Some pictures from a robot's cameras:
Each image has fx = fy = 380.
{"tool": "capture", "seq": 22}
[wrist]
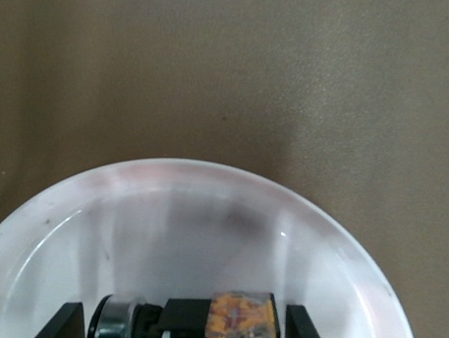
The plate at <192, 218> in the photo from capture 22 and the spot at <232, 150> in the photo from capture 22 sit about 3.1 cm from each other.
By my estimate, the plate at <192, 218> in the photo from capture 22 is 15.0 cm from the camera.
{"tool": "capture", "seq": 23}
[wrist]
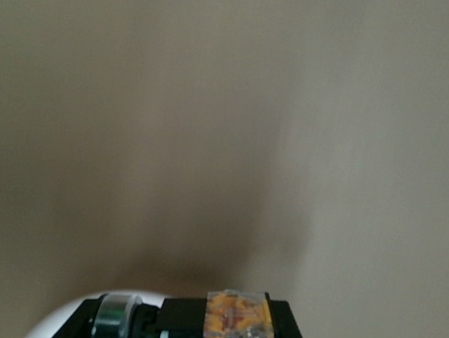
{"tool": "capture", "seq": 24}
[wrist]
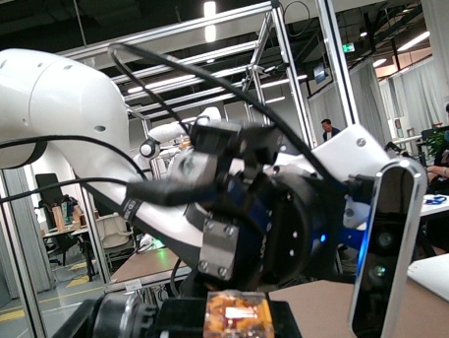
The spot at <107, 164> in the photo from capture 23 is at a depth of 25.7 cm.
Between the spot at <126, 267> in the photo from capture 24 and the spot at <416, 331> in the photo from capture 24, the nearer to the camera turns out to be the spot at <416, 331> in the photo from capture 24.
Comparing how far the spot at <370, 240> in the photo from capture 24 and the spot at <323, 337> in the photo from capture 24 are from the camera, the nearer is the spot at <370, 240> in the photo from capture 24.
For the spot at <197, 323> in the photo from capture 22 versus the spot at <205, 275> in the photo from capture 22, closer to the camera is the spot at <197, 323> in the photo from capture 22.
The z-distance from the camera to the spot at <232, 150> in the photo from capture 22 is 15.3 cm.
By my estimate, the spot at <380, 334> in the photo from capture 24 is 23.0 cm from the camera.
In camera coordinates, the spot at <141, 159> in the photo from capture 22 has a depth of 14.2 cm.
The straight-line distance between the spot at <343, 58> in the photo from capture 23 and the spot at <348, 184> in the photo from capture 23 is 8.0 cm.
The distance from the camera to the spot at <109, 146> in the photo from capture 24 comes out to 42.9 cm.
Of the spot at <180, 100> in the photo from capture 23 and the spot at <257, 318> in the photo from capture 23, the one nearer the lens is the spot at <257, 318> in the photo from capture 23.
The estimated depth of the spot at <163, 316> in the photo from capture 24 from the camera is 12.7 cm.
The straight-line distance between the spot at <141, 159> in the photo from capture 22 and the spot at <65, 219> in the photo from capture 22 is 4.1 cm.
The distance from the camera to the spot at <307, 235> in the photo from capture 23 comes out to 24.3 cm.
